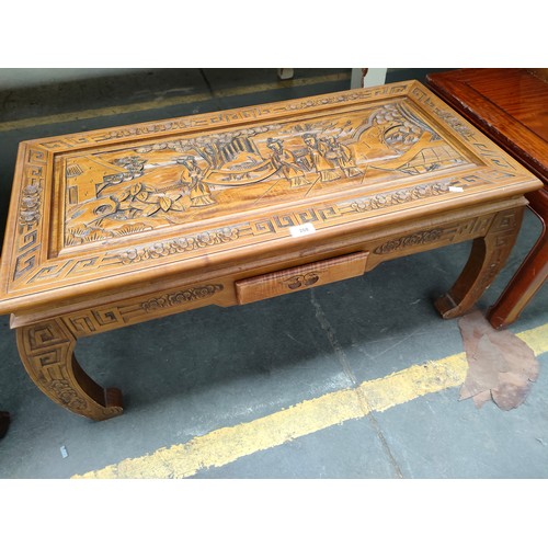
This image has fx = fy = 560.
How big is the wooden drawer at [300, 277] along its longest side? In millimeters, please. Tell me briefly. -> Roughly 262 mm at its longest.
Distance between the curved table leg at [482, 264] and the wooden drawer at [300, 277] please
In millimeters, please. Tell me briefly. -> Approximately 457 mm.
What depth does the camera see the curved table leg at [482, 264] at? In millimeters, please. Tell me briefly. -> Maybe 1276 mm.
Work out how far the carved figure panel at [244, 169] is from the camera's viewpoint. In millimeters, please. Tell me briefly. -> Estimated at 1182 mm.
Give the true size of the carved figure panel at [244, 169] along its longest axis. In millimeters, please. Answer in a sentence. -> I'd say 790 mm.
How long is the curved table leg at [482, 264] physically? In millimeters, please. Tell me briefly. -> 307 mm end to end.
